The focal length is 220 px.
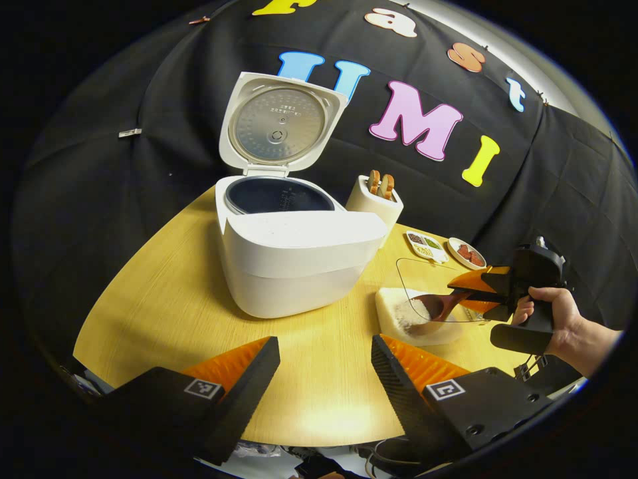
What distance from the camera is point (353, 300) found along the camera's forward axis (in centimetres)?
41.0

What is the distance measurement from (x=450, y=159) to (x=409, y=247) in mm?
494

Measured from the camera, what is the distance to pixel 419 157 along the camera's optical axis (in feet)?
2.351

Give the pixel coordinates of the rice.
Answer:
(404, 313)

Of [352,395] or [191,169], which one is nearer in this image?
[352,395]

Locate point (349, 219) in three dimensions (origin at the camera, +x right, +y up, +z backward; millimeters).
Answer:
(41, 29, -277)

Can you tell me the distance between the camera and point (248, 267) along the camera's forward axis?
0.730 feet

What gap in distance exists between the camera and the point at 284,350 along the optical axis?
0.917 ft

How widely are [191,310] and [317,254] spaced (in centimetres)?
24.1

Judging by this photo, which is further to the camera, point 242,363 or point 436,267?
point 436,267

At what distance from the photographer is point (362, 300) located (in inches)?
16.35

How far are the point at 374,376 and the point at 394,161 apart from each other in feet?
2.538

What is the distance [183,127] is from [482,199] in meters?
1.383

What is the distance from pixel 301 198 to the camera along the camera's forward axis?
45.5 cm

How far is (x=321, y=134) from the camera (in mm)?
416

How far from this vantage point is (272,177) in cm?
42.8

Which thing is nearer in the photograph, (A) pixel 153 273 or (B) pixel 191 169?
(A) pixel 153 273

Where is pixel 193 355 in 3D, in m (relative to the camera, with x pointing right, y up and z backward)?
(-0.182, -0.187, -0.221)
